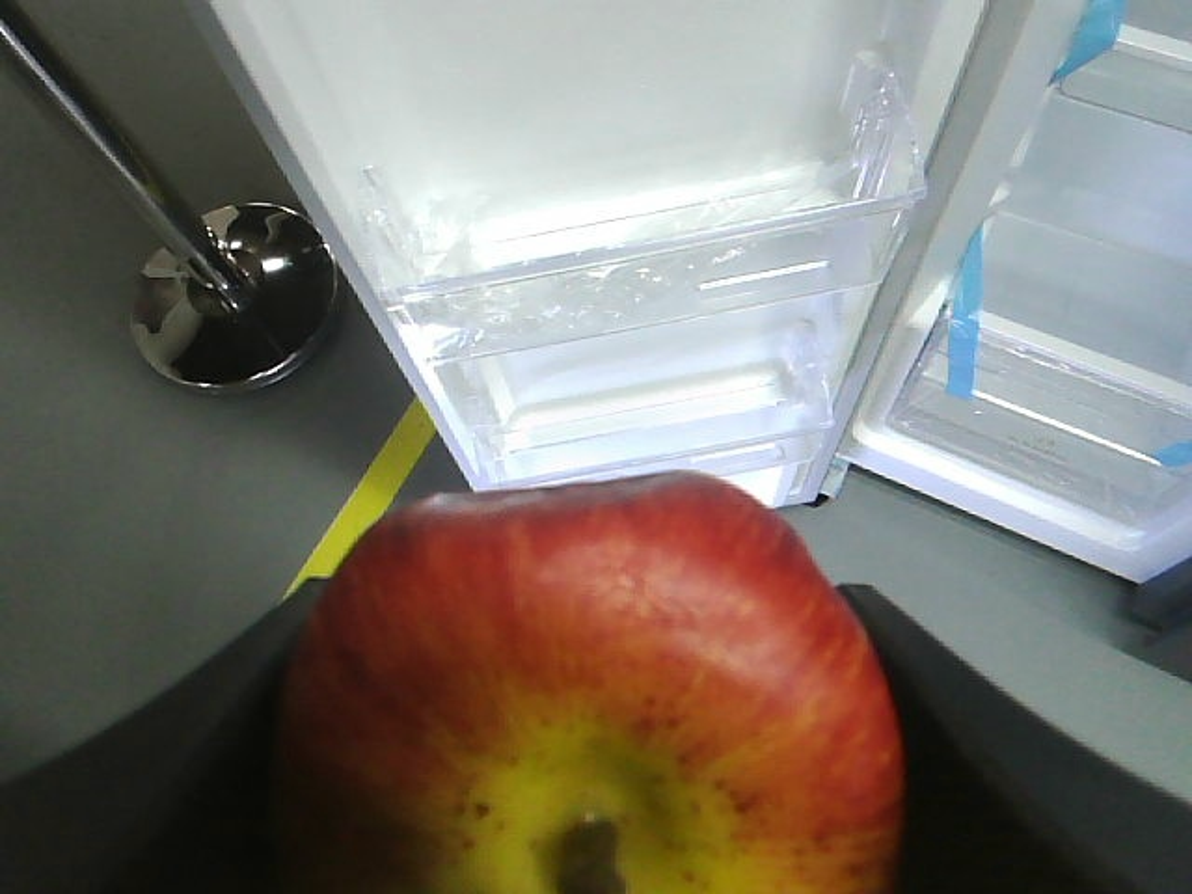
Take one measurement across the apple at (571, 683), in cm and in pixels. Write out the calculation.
Actual size ≈ 6.0 cm
Edges: (285, 683), (885, 683)
Size in the image = 885 - 285 = 600 px
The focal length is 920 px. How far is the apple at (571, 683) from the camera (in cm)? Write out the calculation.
Depth = focal length × actual size / size in the image = 920 × 6.0 / 600 = 9.2 cm
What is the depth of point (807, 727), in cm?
8.6
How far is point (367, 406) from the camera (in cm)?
127.0
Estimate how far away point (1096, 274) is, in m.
1.097
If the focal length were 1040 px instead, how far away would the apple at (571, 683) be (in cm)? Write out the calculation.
Depth = focal length × actual size / size in the image = 1040 × 6.0 / 600 = 10.4 cm
